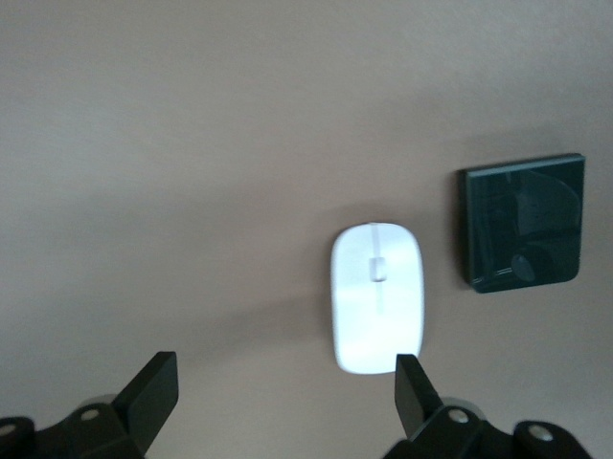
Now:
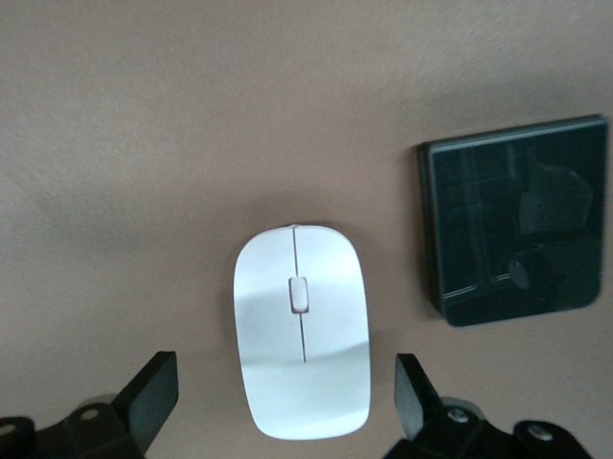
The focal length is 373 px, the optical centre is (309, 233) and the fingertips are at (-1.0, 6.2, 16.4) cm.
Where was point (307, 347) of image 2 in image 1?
[382, 304]
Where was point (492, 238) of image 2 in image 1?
[504, 234]
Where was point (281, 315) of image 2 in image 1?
[366, 282]
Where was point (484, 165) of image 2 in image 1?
[502, 185]
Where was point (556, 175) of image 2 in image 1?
[548, 182]
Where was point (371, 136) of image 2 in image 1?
[425, 164]
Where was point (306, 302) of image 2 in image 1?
[384, 274]
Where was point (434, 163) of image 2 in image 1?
[470, 184]
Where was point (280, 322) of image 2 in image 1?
[365, 287]
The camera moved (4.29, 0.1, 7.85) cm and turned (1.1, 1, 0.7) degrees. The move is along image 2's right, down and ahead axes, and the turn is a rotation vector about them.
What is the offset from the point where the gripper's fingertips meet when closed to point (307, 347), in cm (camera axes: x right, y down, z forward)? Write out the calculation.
Match in image 1: (382, 304)
Lens distortion: small
Without the rotation = (382, 304) rotated by (-1.1, -1, -0.7) degrees = (376, 310)
Shift in x = 376 - 307 = 69 px
Pixels from centre = 376 - 309 = 67 px
Depth = (focal length * move right - pixels from centre * move ahead) / shift = (373 * 4.29 - 67 * 7.85) / 69 = (1600.17 - 525.95) / 69 = 1074.22 / 69 = 15.6 cm
Right of the camera = (x - centre x) * depth / focal length = (307 - 309) * 15.6 / 373 = -0.1 cm
Down from the camera = (y - centre y) * depth / focal length = (347 - 233) * 15.6 / 373 = 4.8 cm
From the fingertips = (right, down, depth) - fingertips = (-0.1, 4.8, 15.6) - (-1.0, 6.2, 16.4) = (0.9, -1.4, -0.8) cm
Would the fingertips close on that exact spot? maybe
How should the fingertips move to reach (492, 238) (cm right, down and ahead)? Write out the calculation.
Match in image 1: (504, 234)
Lens distortion: small
Without the rotation = (504, 234) rotated by (-1.1, -1, -0.7) degrees = (496, 239)
Shift in x = 496 - 492 = 4 px, too small to triangulate
Depth: about 15.9 cm
Right of the camera = (x - centre x) * depth / focal length = (492 - 309) * 15.9 / 373 = 7.8 cm
Down from the camera = (y - centre y) * depth / focal length = (238 - 233) * 15.9 / 373 = 0.2 cm
From the fingertips = (right, down, depth) - fingertips = (7.8, 0.2, 15.9) - (-1.0, 6.2, 16.4) = (8.8, -6.0, -0.5) cm
Would the fingertips close on that exact spot? no
